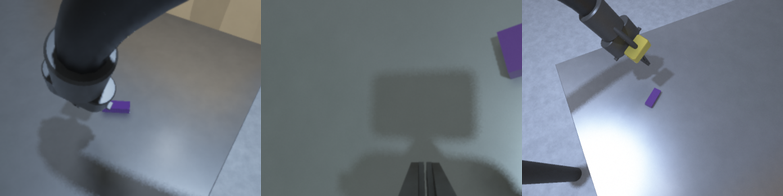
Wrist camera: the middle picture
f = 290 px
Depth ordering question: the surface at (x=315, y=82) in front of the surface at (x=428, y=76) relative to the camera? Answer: no
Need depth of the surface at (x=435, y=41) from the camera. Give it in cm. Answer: approx. 20.6 cm
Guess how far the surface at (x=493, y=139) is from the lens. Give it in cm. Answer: approx. 17.6 cm
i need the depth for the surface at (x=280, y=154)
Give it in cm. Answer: approx. 25.8 cm
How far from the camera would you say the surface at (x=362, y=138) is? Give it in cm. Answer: approx. 22.2 cm
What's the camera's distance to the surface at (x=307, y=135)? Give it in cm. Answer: approx. 24.8 cm
